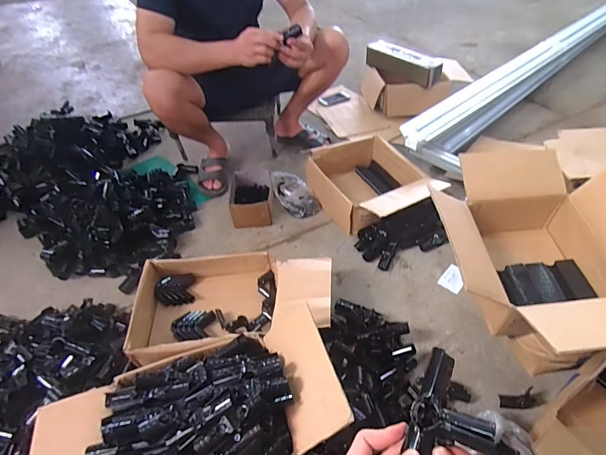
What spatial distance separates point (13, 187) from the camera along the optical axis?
1.383 m

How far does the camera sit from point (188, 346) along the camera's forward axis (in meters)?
0.817

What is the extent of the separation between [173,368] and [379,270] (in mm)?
625

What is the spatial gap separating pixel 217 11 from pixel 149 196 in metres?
0.634

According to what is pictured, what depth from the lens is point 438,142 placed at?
1384 millimetres

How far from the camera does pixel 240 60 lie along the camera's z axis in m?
1.102

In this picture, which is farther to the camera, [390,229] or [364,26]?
[364,26]

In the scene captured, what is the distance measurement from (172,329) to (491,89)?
4.858 ft

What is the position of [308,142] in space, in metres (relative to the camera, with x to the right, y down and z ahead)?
(0.030, -0.339, 1.534)

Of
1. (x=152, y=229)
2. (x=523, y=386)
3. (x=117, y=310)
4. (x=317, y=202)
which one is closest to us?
(x=523, y=386)

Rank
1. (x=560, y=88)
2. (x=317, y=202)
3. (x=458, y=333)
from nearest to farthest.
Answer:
(x=458, y=333) → (x=317, y=202) → (x=560, y=88)

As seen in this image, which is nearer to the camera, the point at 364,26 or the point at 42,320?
the point at 42,320

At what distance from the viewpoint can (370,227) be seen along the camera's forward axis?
46.31 inches

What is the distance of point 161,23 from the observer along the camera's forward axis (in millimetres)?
1141

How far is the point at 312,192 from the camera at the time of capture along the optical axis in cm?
132.4

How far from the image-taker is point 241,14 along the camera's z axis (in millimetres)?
1326

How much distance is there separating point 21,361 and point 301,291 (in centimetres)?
67.5

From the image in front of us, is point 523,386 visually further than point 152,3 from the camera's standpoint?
No

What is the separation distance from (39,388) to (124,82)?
70.63 inches

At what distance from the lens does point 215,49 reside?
3.673 ft

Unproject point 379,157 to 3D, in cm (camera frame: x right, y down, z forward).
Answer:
(30.0, -26.3, 141.1)

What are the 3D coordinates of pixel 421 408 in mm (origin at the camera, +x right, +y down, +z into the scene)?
(117, 179, 332)

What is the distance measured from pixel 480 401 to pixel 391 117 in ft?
4.323
